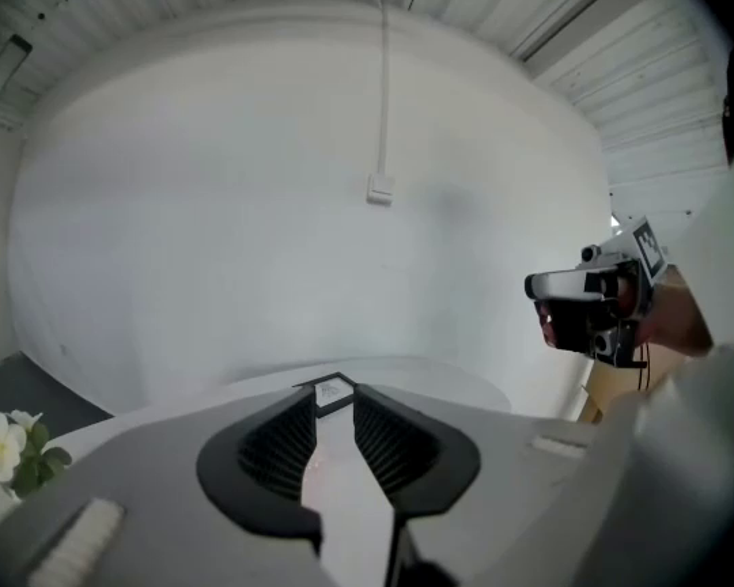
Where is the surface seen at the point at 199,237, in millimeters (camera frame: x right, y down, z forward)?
(-584, -200, 564)

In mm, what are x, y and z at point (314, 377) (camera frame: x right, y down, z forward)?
(-137, 227, 518)

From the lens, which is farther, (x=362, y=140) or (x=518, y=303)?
(x=518, y=303)

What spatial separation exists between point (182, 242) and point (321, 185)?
1.790ft

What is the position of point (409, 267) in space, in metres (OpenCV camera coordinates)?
(0.155, -0.095, 0.733)

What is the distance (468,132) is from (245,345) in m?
1.253

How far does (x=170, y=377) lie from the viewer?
60.0cm

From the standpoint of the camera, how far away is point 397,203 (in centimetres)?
69.3

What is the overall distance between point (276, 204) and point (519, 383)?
1430mm

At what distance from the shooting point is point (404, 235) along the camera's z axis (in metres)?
0.713

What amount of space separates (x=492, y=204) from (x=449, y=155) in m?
0.272

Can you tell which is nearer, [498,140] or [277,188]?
[277,188]

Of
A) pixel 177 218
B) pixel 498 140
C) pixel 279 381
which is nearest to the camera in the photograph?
pixel 279 381

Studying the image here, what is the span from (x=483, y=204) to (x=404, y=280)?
47.3 cm

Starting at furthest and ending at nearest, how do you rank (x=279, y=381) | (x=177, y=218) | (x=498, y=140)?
(x=498, y=140)
(x=177, y=218)
(x=279, y=381)

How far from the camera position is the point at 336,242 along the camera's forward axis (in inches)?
26.35

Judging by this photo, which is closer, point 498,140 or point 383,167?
point 383,167

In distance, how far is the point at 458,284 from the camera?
2.571 feet

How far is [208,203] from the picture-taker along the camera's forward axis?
554mm

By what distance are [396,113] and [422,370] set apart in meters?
0.952

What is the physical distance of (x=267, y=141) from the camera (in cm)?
56.6

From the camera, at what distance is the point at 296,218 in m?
0.631

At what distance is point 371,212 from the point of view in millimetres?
679
